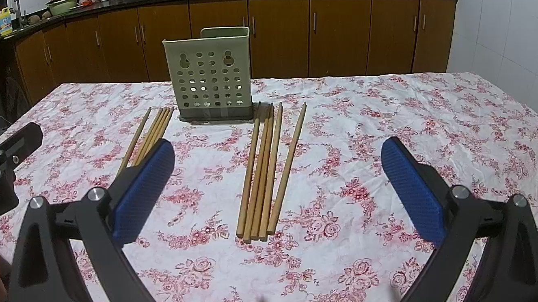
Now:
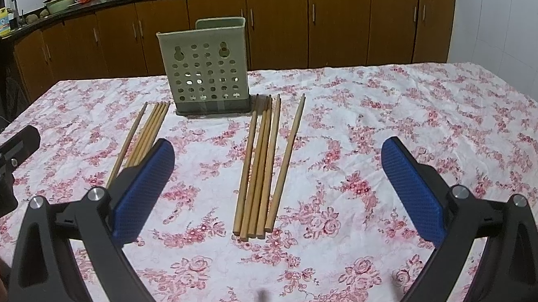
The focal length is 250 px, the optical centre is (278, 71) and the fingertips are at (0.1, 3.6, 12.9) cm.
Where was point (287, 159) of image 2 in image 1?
[288, 165]
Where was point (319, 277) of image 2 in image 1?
[319, 277]
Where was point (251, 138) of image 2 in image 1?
[254, 145]
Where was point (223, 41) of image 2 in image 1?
[228, 50]
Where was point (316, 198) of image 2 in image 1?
[316, 203]
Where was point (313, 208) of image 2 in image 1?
[314, 212]
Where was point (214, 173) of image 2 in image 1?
[218, 178]
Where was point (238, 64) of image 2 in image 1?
[242, 72]
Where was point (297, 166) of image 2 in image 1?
[299, 172]
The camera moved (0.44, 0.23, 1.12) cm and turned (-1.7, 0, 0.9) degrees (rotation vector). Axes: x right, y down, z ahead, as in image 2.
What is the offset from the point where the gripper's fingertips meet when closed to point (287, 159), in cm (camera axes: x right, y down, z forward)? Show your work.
Match in image 1: (288, 165)
Lens distortion: small
Without the rotation = (288, 165) rotated by (1.7, 0, -0.9) degrees = (289, 156)
Parallax in y = 156 - 159 = -3 px, too small to triangulate
Depth: about 29.8 cm
Right of the camera: about 1.0 cm
Down from the camera: about 10.9 cm
Offset = (right, down, depth) - fingertips = (1.0, 10.9, 29.8) - (0.1, 3.6, 12.9) = (0.9, 7.3, 16.9) cm
Between the fingers? no
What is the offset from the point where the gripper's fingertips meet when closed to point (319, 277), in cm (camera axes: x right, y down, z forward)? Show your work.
Match in image 1: (319, 277)
Lens distortion: too large to triangulate
Depth: about 15.8 cm
Right of the camera: about 3.5 cm
Down from the camera: about 17.7 cm
Offset = (right, down, depth) - fingertips = (3.5, 17.7, 15.8) - (0.1, 3.6, 12.9) = (3.4, 14.1, 2.9) cm
Between the fingers? no
